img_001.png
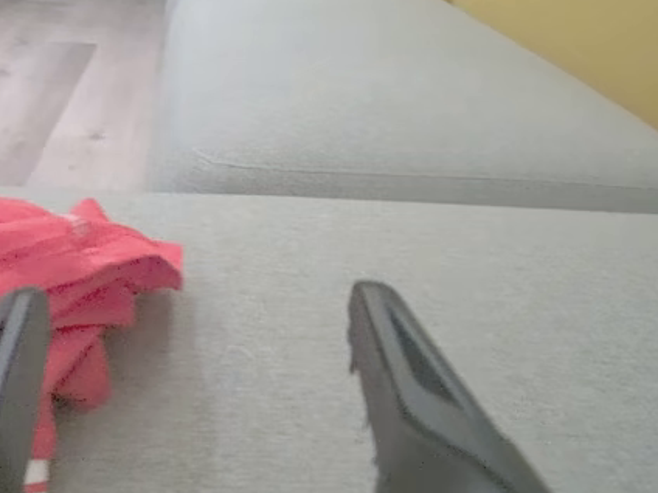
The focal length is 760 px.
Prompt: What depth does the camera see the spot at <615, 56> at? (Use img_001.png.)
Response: 1.077 m, roughly.

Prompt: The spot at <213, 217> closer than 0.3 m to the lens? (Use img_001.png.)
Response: no

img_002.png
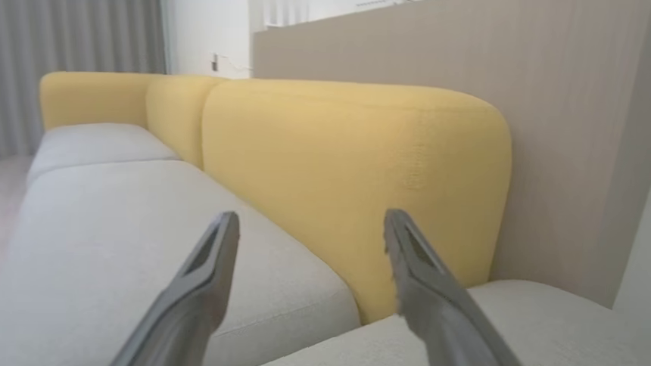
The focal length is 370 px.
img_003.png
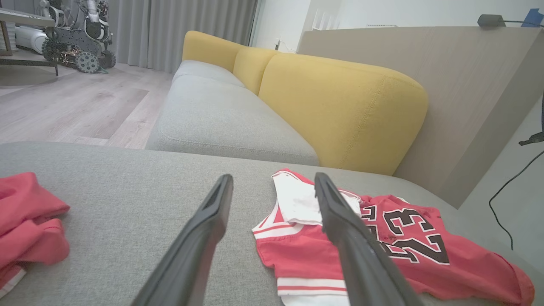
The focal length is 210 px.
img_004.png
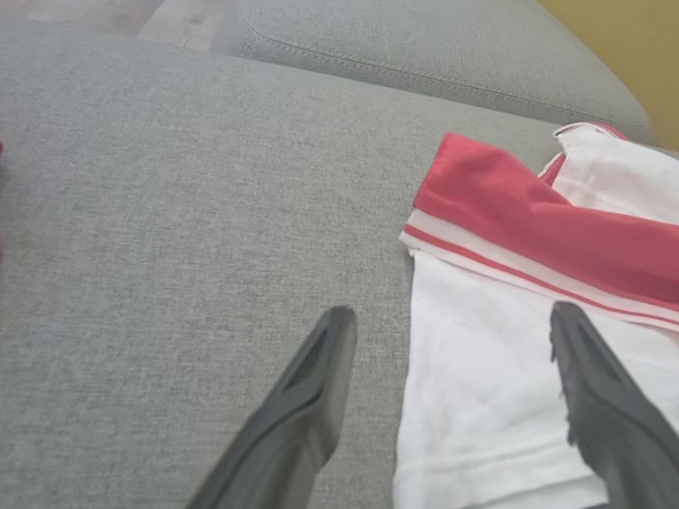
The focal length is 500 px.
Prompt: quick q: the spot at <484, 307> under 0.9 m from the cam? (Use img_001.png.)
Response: yes

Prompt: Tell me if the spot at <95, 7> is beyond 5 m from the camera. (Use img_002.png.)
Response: no

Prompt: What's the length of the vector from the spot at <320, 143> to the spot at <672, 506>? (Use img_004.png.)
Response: I'd say 0.244 m.

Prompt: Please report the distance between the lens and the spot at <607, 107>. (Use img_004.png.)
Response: Somewhere near 0.574 m.

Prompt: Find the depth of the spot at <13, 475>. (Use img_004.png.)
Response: The camera is 0.135 m from the spot at <13, 475>.

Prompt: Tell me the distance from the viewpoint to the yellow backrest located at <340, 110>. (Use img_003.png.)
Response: I'd say 0.748 m.

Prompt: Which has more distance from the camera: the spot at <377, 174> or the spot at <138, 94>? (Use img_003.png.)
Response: The spot at <138, 94>, by depth.

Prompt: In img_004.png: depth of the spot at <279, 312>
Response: Maybe 0.181 m.

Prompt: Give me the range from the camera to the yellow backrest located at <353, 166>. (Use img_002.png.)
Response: 0.698 m from the camera.

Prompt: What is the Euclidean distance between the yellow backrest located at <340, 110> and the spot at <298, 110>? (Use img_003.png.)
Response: Close to 0.301 m.

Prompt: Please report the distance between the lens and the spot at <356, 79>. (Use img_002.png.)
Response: That's 1.158 m.

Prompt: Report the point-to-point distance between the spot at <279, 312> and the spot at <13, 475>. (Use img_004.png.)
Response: approx 0.082 m

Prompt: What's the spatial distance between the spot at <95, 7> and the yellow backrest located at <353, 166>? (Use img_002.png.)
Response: About 3.205 m, straight-line.

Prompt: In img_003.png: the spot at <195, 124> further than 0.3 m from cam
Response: yes

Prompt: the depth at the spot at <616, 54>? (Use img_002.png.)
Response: Close to 0.613 m.

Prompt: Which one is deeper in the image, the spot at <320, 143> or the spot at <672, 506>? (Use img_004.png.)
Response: Probably the spot at <320, 143>.

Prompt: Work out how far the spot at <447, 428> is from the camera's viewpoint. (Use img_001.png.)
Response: That's 0.083 m.

